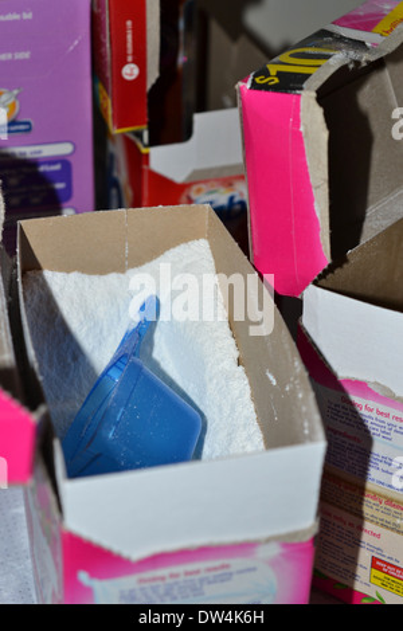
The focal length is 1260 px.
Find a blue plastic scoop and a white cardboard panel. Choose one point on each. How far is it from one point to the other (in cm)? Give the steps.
Blue plastic scoop: pixel (130, 415), depth: about 66.5 cm
White cardboard panel: pixel (196, 501), depth: about 55.4 cm
Offset in the image plane: about 4.6 cm
Depth offset = 66.5 - 55.4 = 11.1 cm
Total distance = sqrt(offset in the image plane^2 + depth offset^2) = sqrt(4.6^2 + 11.1^2) = 12.0 cm
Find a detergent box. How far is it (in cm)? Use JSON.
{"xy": [188, 498], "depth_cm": 55.2}
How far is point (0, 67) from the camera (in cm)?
89.3
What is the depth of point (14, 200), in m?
0.968
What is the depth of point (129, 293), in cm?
76.2
